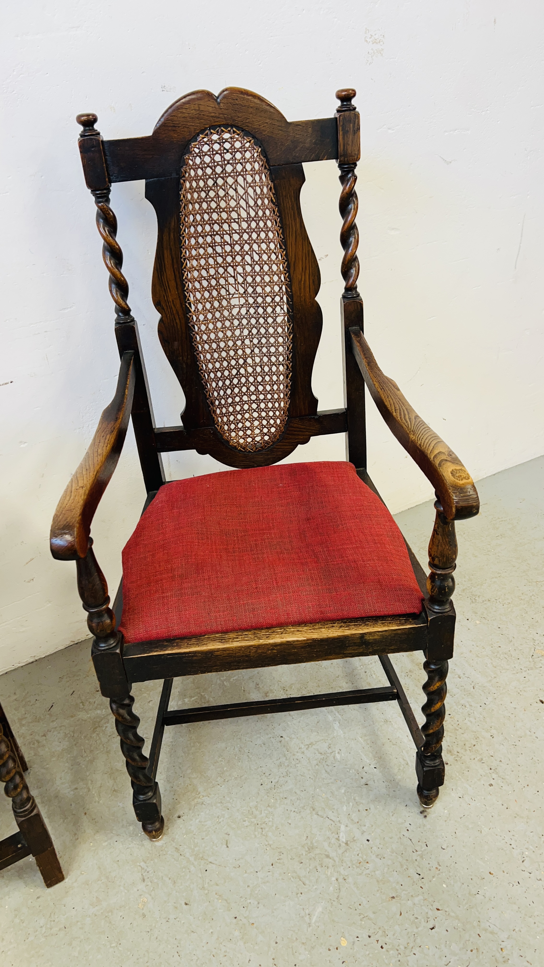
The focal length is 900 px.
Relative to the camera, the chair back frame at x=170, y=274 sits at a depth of 1.52 m.
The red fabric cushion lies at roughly 1.38 m from the camera.
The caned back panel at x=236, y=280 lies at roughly 1.55 m from the camera.
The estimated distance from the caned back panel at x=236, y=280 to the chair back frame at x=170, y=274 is 0.11 m.
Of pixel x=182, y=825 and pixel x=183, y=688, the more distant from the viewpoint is pixel x=183, y=688.
